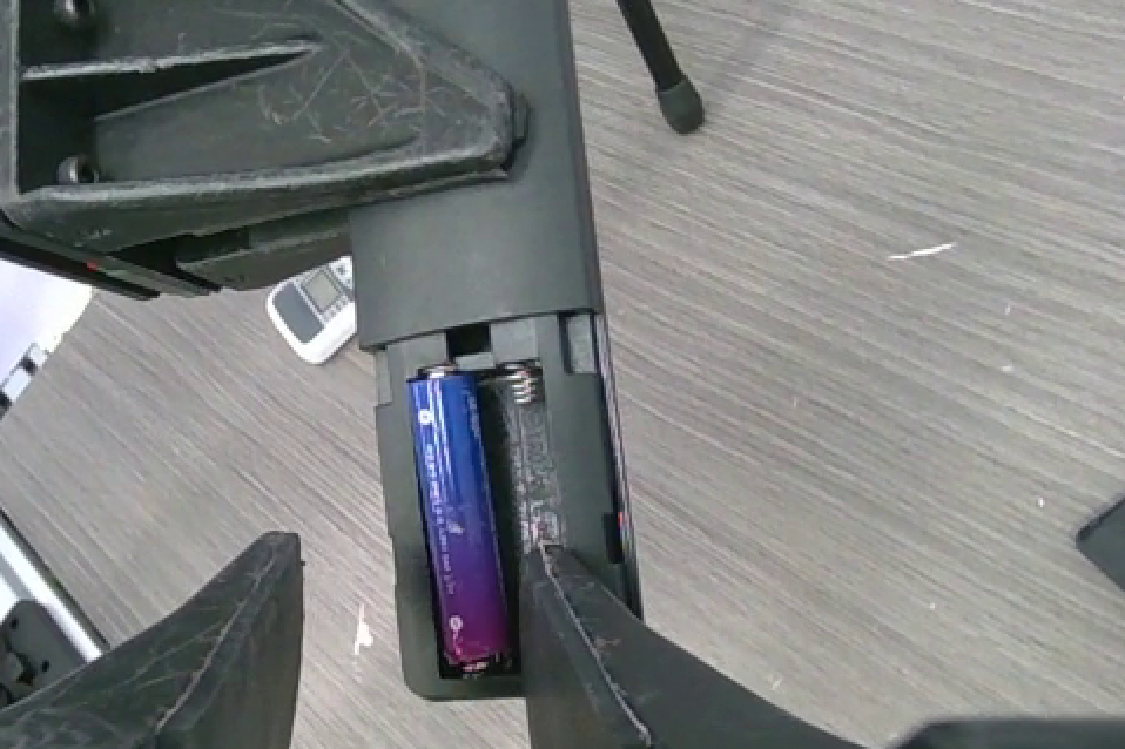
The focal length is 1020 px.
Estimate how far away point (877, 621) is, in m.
0.374
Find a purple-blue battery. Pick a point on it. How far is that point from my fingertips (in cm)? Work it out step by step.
Where the fingertips would meet: pixel (409, 565), depth ≈ 14.9 cm
Purple-blue battery: pixel (470, 597), depth ≈ 14.6 cm
Forward = object depth - fingertip depth = 14.6 - 14.9 = -0.3 cm
Right of the fingertips ≈ 0.9 cm
Down from the fingertips ≈ 0.4 cm
Total distance = sqrt(forward^2 + right^2 + down^2) = sqrt((-0.3)^2 + 0.9^2 + 0.4^2) = 1.0 cm
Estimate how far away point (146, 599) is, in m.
0.543
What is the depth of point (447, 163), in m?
0.147
